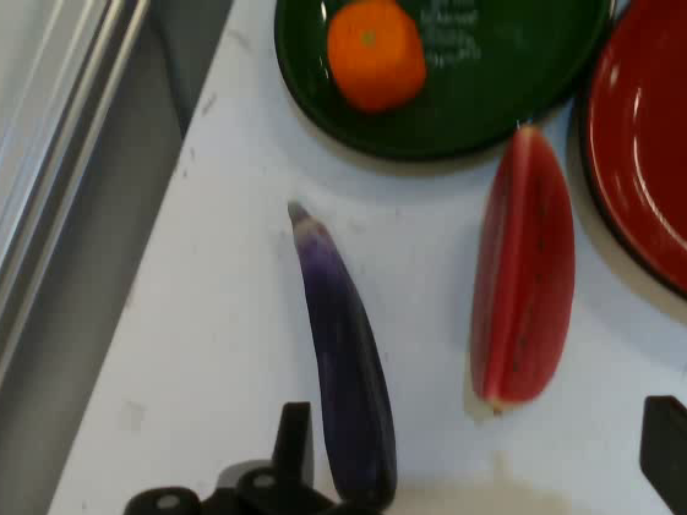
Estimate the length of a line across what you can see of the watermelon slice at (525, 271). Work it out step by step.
Real size ~ 14.8 cm
Opposite edges: (509, 405), (543, 135)
Size in the image = sqrt((543 - 509)**2 + (405 - 135)**2) = 272 px
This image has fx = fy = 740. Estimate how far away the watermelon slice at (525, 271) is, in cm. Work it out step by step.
Distance from the camera = focal length * real size / size in the image = 740 * 14.8 / 272 = 40.3 cm
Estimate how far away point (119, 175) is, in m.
0.794
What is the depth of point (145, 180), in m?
0.840
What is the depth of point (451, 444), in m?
0.454
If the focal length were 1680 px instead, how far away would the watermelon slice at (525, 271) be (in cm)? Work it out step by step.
Distance from the camera = focal length * real size / size in the image = 1680 * 14.8 / 272 = 91.4 cm
